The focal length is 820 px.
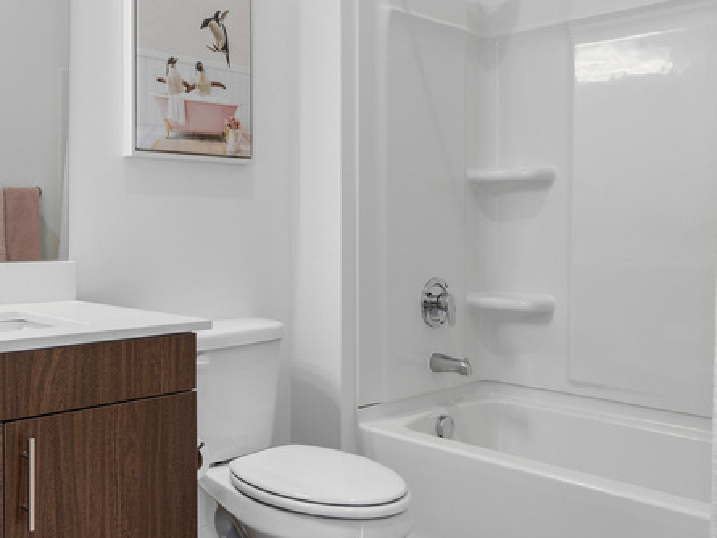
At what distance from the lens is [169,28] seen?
7.05 feet

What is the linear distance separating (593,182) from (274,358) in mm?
1221

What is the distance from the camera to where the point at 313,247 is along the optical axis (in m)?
2.55

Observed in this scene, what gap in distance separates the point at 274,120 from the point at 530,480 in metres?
1.25

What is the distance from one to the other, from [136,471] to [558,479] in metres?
1.10

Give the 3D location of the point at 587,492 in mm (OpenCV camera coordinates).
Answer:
(517, 522, 2108)

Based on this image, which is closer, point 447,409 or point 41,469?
point 41,469

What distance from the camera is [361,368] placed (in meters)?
2.54

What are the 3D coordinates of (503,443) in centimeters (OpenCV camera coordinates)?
(46, 58, 292)

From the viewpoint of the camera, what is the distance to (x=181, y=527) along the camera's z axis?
1612 millimetres

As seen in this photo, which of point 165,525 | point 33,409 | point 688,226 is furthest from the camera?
point 688,226

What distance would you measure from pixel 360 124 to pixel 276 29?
41 cm

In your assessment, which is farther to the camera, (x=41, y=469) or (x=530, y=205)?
(x=530, y=205)

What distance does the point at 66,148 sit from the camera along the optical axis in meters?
1.94

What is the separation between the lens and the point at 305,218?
8.43ft

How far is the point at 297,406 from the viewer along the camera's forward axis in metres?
2.62

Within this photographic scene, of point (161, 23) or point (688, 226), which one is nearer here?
point (161, 23)

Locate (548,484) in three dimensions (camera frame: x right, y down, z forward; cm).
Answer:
(44, 52, 217)

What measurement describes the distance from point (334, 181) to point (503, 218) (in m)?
0.77

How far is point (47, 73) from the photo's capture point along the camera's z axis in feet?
6.23

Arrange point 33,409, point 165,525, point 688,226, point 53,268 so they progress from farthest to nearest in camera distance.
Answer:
point 688,226 → point 53,268 → point 165,525 → point 33,409

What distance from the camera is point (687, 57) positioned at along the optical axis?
262 centimetres

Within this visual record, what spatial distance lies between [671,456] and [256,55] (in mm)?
1692
